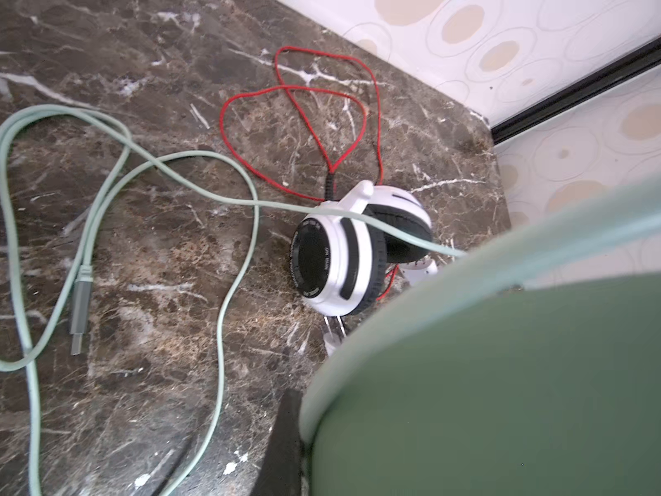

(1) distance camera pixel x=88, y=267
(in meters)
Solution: 0.187 m.
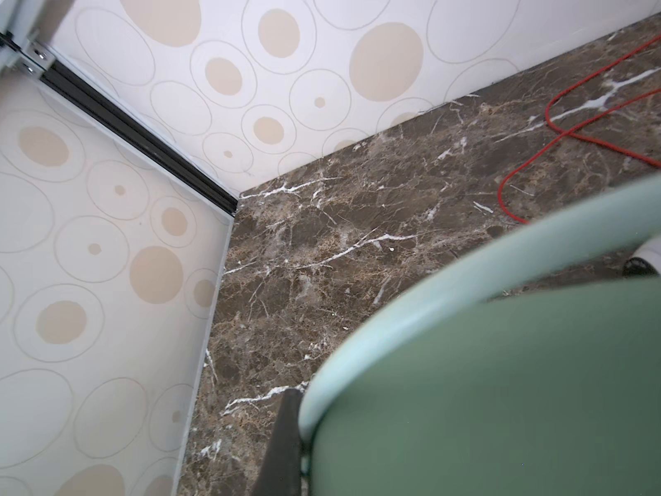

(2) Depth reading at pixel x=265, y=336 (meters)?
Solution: 0.445 m.
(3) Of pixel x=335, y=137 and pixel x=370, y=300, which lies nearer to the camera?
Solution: Pixel x=370, y=300.
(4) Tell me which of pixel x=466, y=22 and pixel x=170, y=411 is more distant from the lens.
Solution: Pixel x=170, y=411.
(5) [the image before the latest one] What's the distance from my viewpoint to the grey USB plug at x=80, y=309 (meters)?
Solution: 0.182 m.
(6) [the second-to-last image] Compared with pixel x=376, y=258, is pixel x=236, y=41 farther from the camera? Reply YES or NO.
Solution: YES.
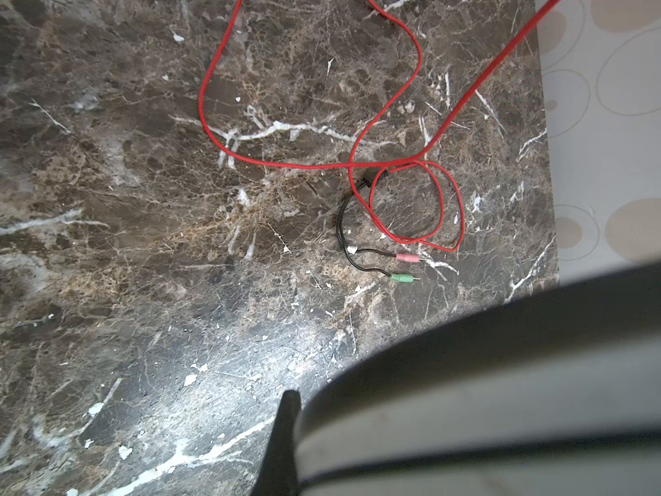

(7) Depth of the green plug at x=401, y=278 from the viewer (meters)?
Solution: 0.333 m.
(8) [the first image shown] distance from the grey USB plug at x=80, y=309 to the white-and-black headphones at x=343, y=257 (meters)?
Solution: 0.193 m.
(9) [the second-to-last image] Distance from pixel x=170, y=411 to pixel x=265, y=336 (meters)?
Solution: 0.241 m.
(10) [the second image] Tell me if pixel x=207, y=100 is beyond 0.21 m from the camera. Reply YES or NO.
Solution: YES.
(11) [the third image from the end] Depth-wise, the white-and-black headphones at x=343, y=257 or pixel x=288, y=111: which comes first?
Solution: The white-and-black headphones at x=343, y=257.
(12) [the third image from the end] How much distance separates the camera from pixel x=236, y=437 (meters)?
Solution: 0.228 m.
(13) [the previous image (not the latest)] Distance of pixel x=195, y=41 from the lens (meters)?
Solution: 0.385 m.
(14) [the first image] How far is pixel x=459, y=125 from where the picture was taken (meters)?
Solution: 0.579 m.
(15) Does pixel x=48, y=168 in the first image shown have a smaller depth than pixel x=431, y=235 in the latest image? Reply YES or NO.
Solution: YES.
